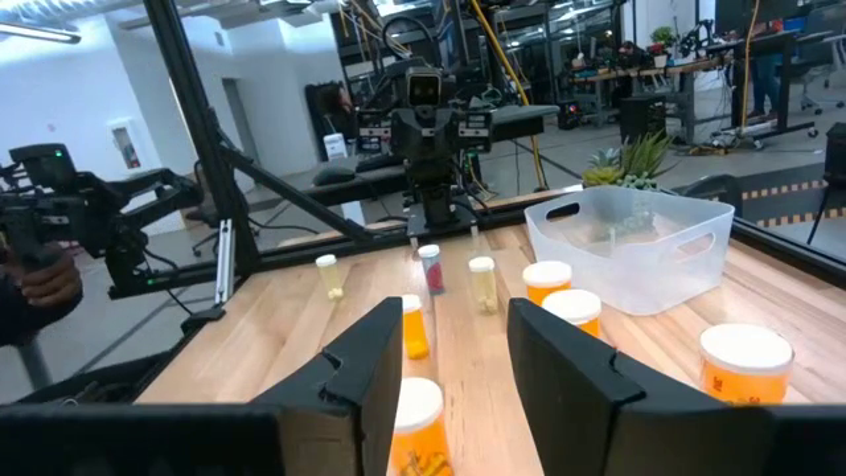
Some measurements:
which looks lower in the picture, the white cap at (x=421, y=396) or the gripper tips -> The white cap at (x=421, y=396) is lower in the picture.
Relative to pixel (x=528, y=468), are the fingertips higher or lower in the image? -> The fingertips are higher in the image.
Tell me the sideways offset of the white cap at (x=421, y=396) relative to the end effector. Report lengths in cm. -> Close to 1.0 cm to the left.
